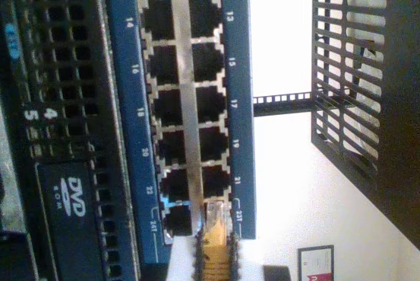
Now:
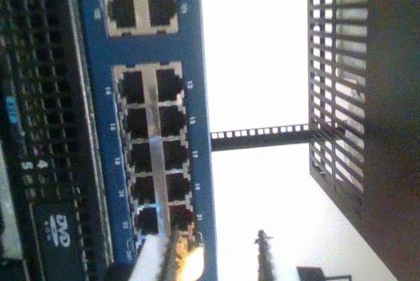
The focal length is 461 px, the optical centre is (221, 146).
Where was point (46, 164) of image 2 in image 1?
[55, 114]
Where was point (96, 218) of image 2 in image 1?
[117, 181]
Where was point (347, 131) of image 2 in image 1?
[359, 94]
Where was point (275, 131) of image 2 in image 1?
[269, 100]
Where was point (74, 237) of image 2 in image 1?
[91, 204]
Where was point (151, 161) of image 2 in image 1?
[181, 113]
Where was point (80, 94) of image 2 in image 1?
[97, 22]
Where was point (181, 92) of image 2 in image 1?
[219, 26]
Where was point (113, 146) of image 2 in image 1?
[136, 93]
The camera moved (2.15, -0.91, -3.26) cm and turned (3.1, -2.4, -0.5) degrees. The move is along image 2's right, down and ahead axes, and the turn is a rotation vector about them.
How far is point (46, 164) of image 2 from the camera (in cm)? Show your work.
In image 1: (55, 114)
Lens distortion: small
With the camera's turn undone = (55, 114) rotated by (-3.1, 2.4, 0.5) degrees = (77, 138)
Shift in x = 77 - 46 = 31 px
Pixels from centre = 77 - 221 = -144 px
Depth = (focal length × move right - pixels from centre × move ahead) / shift = (461 × 2.15 - (-144) × (-3.26)) / 31 = (991.15 - 469.44) / 31 = 521.71 / 31 = 16.8 cm
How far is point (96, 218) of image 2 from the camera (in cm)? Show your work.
In image 1: (117, 181)
Lens distortion: small
With the camera's turn undone = (117, 181) rotated by (-3.1, 2.4, 0.5) degrees = (136, 205)
Shift in x = 136 - 96 = 40 px
Pixels from centre = 136 - 221 = -85 px
Depth = (focal length × move right - pixels from centre × move ahead) / shift = (461 × 2.15 - (-85) × (-3.26)) / 40 = (991.15 - 277.1) / 40 = 714.05 / 40 = 17.9 cm
